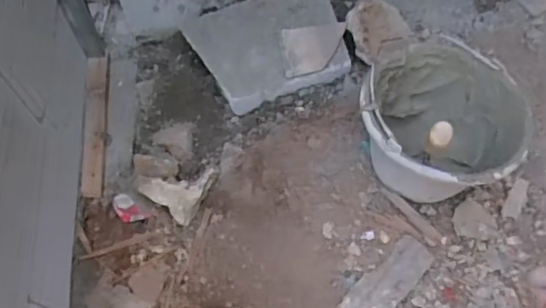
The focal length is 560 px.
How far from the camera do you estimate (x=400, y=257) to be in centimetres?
87.0

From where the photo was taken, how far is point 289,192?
3.167 ft

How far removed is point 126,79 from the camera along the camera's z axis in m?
1.219

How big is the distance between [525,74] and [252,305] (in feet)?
2.148

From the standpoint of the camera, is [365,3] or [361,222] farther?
[365,3]

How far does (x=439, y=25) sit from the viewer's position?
1085 mm

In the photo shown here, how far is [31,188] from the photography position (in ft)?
2.848

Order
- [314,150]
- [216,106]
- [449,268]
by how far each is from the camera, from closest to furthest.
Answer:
[449,268]
[314,150]
[216,106]

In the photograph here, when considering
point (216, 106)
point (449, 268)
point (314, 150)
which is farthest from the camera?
point (216, 106)

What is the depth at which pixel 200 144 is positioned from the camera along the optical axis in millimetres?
1165

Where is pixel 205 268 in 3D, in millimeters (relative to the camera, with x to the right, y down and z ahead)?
(-128, 216, 1055)

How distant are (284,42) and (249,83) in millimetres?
103

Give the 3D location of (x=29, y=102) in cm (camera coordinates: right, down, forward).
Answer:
(-37.5, -7.9, 88.2)

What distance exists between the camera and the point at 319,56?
1069mm

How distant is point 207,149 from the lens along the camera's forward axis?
1.159 metres

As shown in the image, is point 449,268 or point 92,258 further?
point 92,258

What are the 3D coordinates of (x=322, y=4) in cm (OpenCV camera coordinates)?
(9.5, -28.4, 108.8)

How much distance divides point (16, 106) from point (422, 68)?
622 millimetres

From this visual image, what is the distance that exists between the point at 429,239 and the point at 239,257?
0.347 metres

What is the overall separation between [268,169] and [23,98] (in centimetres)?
42.3

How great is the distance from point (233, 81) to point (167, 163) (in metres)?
0.218

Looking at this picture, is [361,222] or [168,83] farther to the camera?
[168,83]

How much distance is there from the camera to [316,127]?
102.3cm
